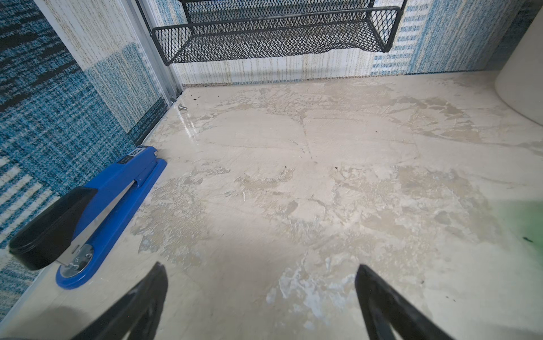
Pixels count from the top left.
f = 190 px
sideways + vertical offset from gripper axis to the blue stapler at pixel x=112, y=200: 15.4 centimetres left and 3.4 centimetres down
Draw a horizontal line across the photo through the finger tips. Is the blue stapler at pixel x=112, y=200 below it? No
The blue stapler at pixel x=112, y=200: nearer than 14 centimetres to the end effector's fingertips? No
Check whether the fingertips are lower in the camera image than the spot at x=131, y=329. No
